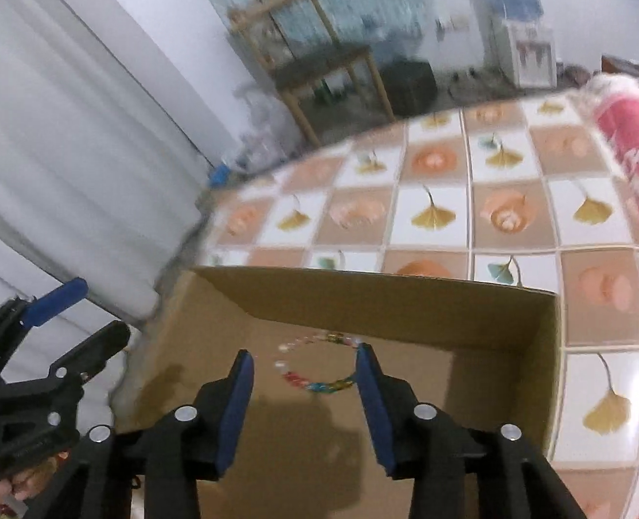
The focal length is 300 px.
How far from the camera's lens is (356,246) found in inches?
13.40

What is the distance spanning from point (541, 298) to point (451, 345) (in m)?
0.110

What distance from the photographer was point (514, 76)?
103.5cm

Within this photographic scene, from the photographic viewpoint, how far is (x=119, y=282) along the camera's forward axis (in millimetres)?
1112

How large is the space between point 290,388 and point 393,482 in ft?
0.441

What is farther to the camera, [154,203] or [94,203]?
[154,203]

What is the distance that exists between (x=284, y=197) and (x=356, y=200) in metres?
0.124

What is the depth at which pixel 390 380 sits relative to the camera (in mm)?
94

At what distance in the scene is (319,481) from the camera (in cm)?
20.9

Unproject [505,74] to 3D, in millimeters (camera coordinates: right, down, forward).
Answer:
(985, -990, 1124)

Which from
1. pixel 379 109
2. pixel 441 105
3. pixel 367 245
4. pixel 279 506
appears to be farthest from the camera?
pixel 379 109

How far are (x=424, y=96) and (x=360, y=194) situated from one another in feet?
3.592

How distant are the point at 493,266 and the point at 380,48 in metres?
1.497

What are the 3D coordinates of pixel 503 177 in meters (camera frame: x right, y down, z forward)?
(0.217, -0.100, 0.298)

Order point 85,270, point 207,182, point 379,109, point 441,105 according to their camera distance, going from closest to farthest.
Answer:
1. point 85,270
2. point 441,105
3. point 379,109
4. point 207,182

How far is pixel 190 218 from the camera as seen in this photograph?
1.496m

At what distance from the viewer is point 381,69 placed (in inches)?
48.47

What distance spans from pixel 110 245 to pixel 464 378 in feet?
4.417

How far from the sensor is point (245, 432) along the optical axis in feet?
0.861

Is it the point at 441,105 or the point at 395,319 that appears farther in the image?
the point at 441,105

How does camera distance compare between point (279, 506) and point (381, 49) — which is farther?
point (381, 49)

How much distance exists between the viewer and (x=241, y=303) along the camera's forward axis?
310 mm

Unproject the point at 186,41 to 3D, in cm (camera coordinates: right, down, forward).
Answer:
(-64.1, -112.4, 110.5)
